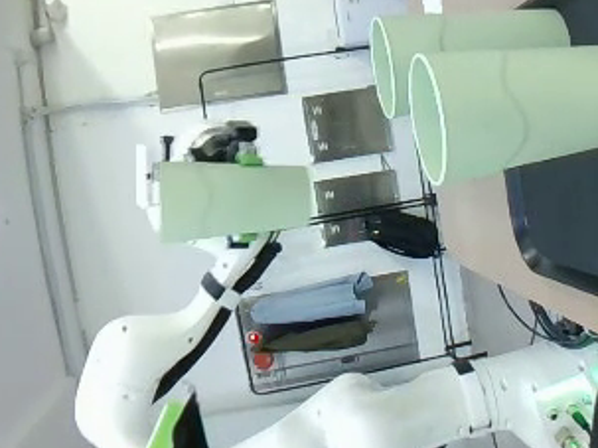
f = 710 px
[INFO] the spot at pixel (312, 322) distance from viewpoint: 407.3 centimeters
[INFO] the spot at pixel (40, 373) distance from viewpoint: 376.6 centimeters
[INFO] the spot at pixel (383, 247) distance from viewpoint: 409.1 centimeters
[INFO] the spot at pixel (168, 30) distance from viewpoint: 432.3 centimeters
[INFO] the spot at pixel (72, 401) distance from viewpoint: 414.8 centimeters
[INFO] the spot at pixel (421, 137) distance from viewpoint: 48.8 centimeters
